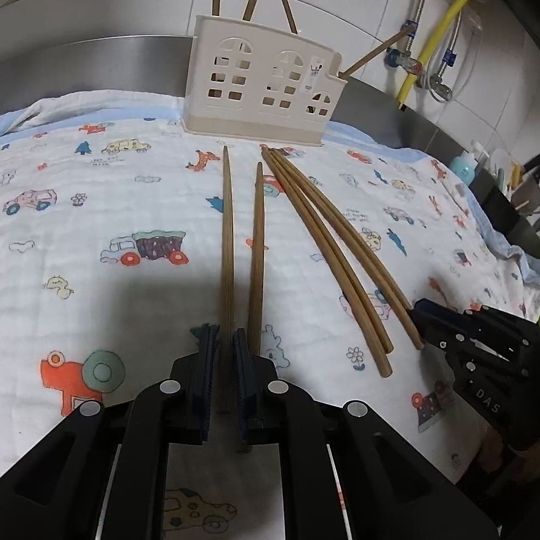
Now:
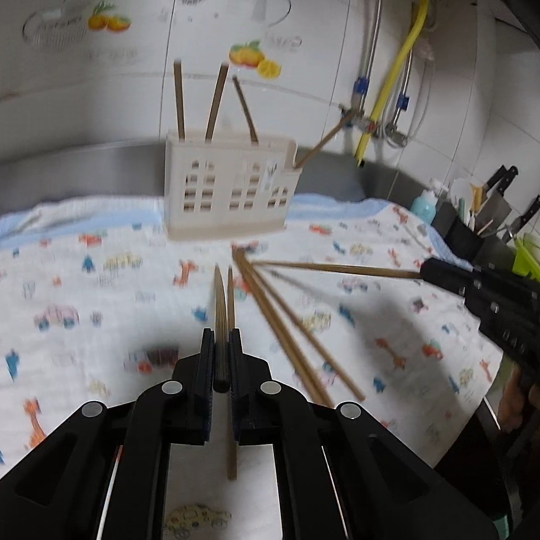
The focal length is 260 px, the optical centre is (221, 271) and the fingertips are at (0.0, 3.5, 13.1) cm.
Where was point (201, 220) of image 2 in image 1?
[228, 111]
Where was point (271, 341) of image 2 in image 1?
[308, 249]
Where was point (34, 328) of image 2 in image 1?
[1, 214]
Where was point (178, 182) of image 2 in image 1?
[205, 63]
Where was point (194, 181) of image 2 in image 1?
[225, 64]
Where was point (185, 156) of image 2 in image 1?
[217, 32]
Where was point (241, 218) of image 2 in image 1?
[275, 119]
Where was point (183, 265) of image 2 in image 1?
[202, 155]
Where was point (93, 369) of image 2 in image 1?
[58, 259]
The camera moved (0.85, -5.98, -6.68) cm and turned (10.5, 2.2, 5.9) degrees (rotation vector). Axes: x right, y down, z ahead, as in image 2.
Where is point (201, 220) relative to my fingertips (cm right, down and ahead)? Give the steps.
Same point in image 1: (228, 111)
Lens distortion: too large to triangulate
Depth ≈ 34.1 cm
Right of the camera ≈ -2.8 cm
Down from the camera ≈ -6.8 cm
Offset = (right, down, depth) − fingertips = (-2.8, -6.8, 34.1) − (0.0, 3.5, 13.1) = (-2.8, -10.3, 21.0) cm
Between the fingers? no
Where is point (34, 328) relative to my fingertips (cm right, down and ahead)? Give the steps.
Same point in image 1: (1, 214)
Lens distortion: too large to triangulate
Depth ≈ 21.4 cm
Right of the camera ≈ -19.6 cm
Down from the camera ≈ 6.0 cm
Offset = (right, down, depth) − fingertips = (-19.6, 6.0, 21.4) − (0.0, 3.5, 13.1) = (-19.6, 2.5, 8.3) cm
Between the fingers? no
